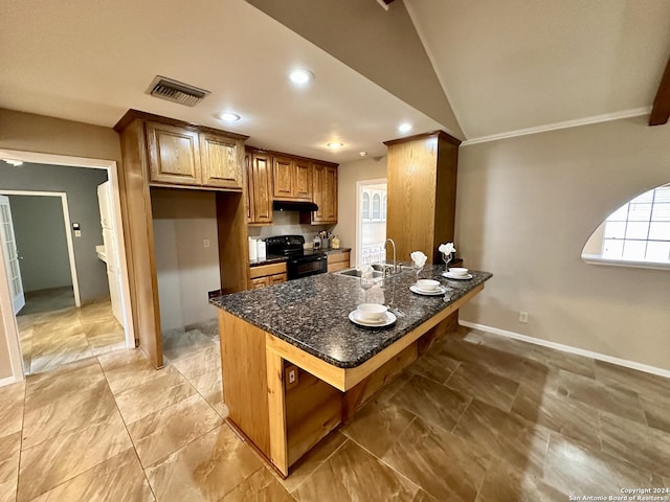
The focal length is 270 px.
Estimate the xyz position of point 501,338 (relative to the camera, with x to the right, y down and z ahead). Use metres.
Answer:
(2.04, 1.07, 3.25)

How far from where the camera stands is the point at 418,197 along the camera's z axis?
319 centimetres

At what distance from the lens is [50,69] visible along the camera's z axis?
163cm

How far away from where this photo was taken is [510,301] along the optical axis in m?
3.26

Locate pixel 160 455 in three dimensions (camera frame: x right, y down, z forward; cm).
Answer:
(-109, 128, 166)

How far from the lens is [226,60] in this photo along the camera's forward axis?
1.56 m

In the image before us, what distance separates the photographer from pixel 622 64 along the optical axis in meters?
2.01

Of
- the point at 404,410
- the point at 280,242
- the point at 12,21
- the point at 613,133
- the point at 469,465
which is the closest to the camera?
the point at 12,21

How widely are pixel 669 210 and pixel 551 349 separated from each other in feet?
6.17

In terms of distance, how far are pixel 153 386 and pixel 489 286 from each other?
3801mm

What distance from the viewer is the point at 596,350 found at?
110 inches

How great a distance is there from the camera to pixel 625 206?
2754 millimetres

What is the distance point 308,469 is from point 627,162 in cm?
369

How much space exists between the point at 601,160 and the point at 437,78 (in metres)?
1.83

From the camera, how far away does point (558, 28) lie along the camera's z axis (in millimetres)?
1808

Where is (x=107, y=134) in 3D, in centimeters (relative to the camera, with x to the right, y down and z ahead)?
(-231, -118, 270)

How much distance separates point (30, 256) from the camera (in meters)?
5.13

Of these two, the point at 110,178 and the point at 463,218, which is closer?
the point at 110,178

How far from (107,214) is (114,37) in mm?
2775

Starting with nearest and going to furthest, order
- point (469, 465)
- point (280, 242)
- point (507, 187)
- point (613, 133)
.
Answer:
point (469, 465) → point (613, 133) → point (507, 187) → point (280, 242)

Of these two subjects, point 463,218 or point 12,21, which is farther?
point 463,218

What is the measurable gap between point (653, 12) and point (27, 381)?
18.2ft

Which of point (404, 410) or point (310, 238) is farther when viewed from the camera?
point (310, 238)
